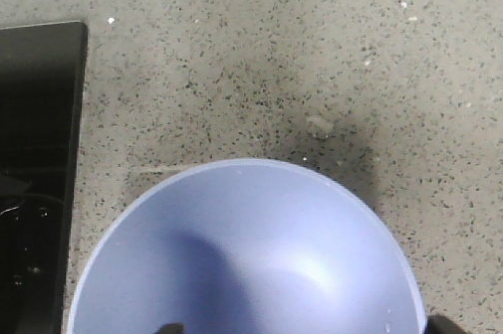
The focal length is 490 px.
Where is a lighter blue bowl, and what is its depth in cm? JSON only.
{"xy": [289, 285], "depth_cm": 26.1}
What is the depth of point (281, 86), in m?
0.29
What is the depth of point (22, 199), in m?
0.30
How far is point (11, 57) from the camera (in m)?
0.33
